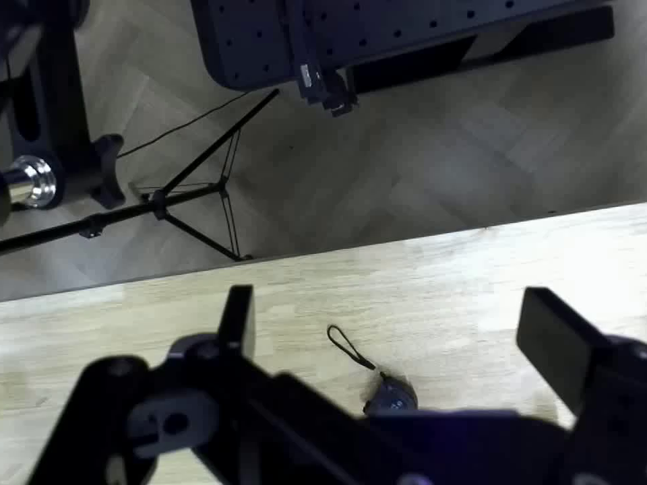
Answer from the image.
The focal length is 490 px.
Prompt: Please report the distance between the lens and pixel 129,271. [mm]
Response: The depth is 1488 mm.

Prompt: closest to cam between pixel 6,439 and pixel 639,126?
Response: Closer: pixel 6,439

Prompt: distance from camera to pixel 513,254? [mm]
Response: Maybe 635 mm.

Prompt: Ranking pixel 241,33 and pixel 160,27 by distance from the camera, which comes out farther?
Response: Looks like pixel 160,27.

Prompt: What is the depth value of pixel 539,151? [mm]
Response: Estimated at 1241 mm.

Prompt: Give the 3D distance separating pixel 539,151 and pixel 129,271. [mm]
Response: It's about 1192 mm.

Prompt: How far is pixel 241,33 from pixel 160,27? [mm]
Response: About 1011 mm, straight-line.

